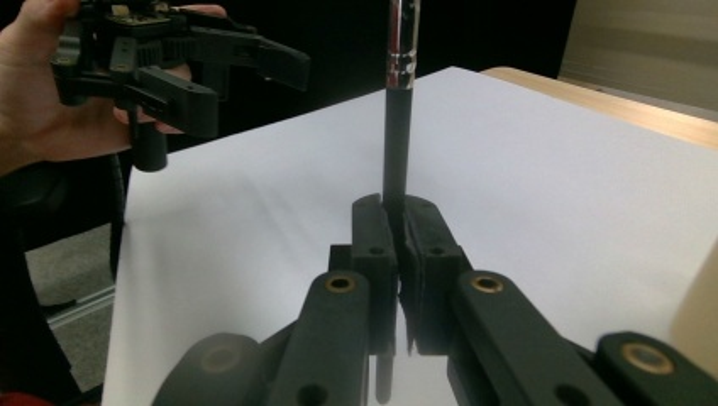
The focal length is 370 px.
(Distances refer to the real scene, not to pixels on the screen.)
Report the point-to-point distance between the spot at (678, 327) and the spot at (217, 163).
0.431 m

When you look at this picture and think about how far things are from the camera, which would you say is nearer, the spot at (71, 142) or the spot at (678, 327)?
The spot at (678, 327)

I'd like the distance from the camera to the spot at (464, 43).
1.015 m

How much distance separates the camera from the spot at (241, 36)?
0.243 m

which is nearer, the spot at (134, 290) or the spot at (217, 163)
The spot at (134, 290)

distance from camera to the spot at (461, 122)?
0.429 m

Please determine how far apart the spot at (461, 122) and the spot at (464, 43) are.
0.703 m

